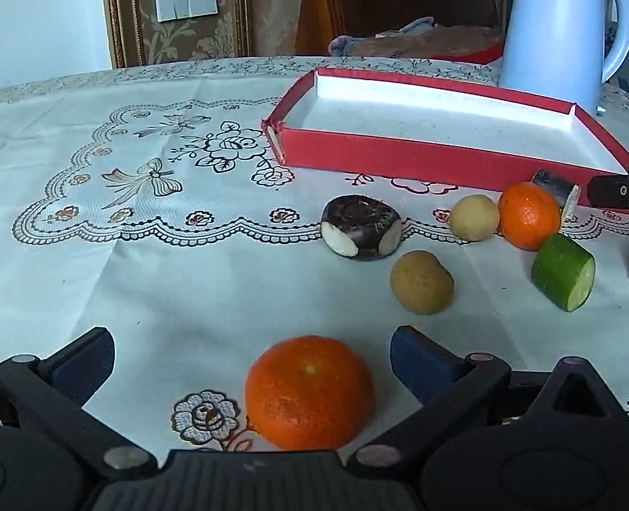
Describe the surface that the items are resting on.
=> A table with a pale, embroidered cloth
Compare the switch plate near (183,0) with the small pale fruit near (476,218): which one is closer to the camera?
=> The small pale fruit.
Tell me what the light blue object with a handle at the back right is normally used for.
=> Holding and pouring liquids
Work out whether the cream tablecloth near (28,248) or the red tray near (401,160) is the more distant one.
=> The red tray.
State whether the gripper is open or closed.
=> Open
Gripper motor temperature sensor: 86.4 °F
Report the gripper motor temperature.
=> 86.4 °F
